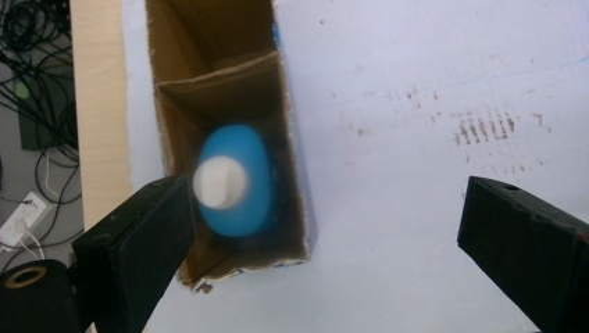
the surface at (375, 201)/the blue bottle near (235, 182) closer to camera:
blue bottle near (235, 182)
greater camera distance (the surface at (153, 65), the surface at (3, 249)):
surface at (3, 249)
the surface at (263, 131) depth value (centimeters):
38.5
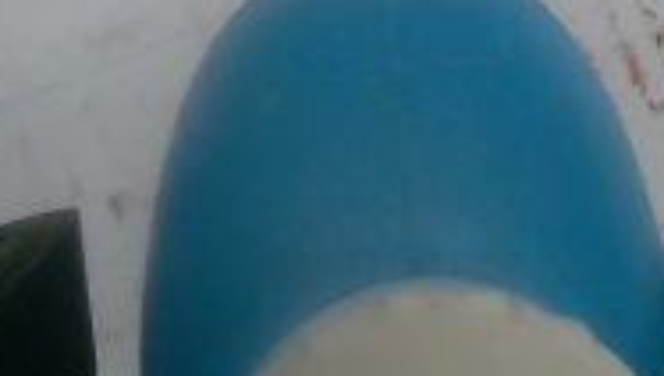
the surface at (584, 47)/the bottle near (403, 157) closer to camera:
bottle near (403, 157)
greater camera distance (the surface at (285, 345), the surface at (5, 367)):
surface at (5, 367)
the surface at (356, 94) depth value (centimeters):
6.7
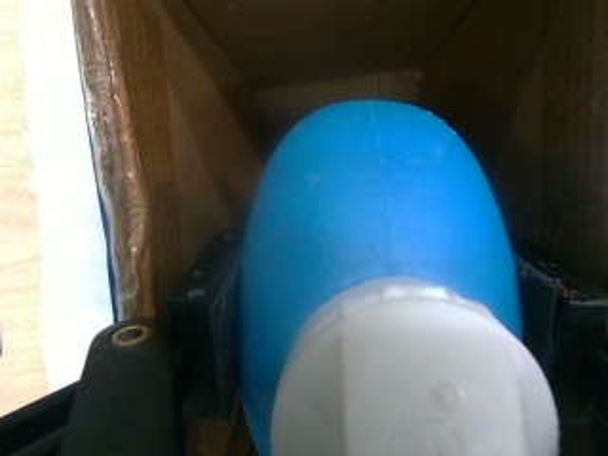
the blue bottle near (371, 211)/the white cap near (413, 380) closer to camera:
white cap
greater camera distance (the surface at (365, 164), the surface at (63, 37)):
surface at (63, 37)
the surface at (257, 44) depth value (centimeters):
15.6
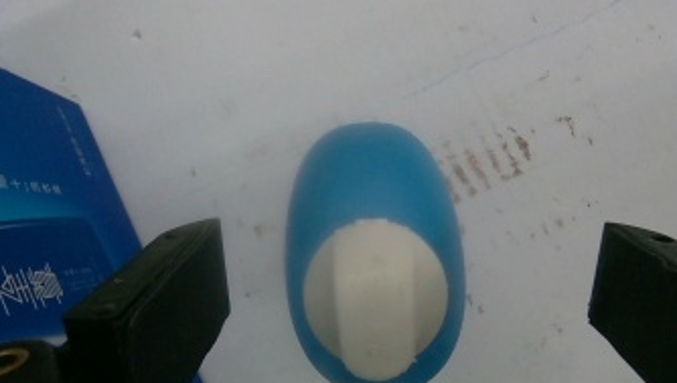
the bottle near (373, 254)/the surface at (590, 203) closer to camera:
bottle near (373, 254)
greater camera distance (the surface at (177, 242), the surface at (244, 31)):
surface at (244, 31)
the surface at (483, 43) depth value (centimeters):
28.9
